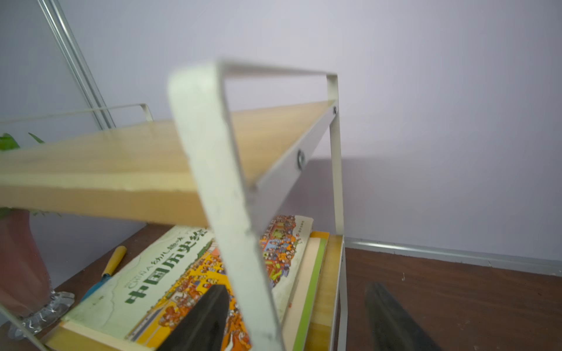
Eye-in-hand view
wrist image vertical delta from the gripper's centerline to the book at 135,310 (centimeters; count down as positive) ... +13
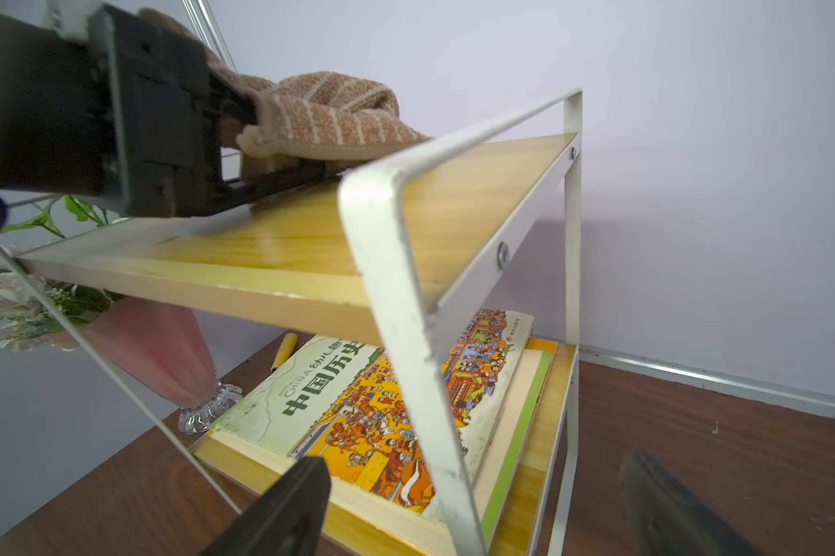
wrist image vertical delta from the gripper's centerline to the striped tan cloth at 326,116 (centimeters; count down as positive) ... -9
